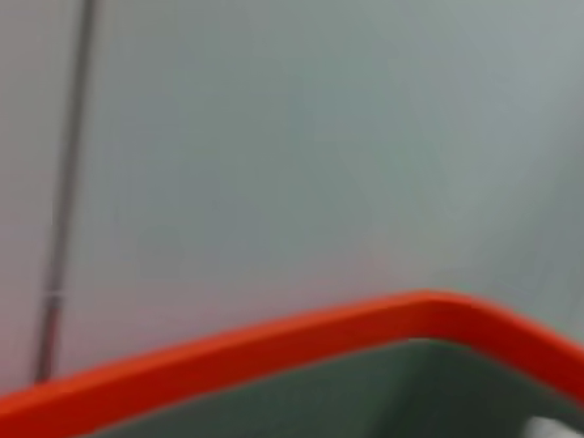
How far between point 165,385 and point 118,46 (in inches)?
5.25

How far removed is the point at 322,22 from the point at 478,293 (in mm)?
235

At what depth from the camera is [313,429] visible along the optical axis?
1.295 feet

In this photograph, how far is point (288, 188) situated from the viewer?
0.349 metres

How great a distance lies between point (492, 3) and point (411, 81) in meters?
0.058

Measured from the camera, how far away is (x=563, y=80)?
45.1 cm

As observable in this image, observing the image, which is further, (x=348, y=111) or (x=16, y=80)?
(x=348, y=111)

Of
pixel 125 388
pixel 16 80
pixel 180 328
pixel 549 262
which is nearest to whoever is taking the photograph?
pixel 16 80

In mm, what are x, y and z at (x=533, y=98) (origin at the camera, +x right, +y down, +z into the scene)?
(133, -67, 440)

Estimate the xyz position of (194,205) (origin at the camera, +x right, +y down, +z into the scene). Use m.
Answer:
(-0.039, -0.005, 0.320)

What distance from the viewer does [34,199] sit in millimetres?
275

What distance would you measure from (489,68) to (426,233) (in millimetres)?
92

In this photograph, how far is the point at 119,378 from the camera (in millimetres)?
299

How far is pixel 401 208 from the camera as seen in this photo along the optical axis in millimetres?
407

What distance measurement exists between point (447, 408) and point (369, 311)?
0.272ft

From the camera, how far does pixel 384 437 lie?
43.4 centimetres

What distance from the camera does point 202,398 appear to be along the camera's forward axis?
1.094 ft

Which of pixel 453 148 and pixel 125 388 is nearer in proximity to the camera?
pixel 125 388

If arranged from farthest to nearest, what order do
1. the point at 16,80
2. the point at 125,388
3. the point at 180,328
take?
the point at 180,328 → the point at 125,388 → the point at 16,80

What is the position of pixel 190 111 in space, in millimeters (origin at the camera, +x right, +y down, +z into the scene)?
(-38, -40, 299)

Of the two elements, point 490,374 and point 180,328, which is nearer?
point 180,328

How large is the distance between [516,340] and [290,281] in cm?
12.1

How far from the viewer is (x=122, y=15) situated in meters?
0.265
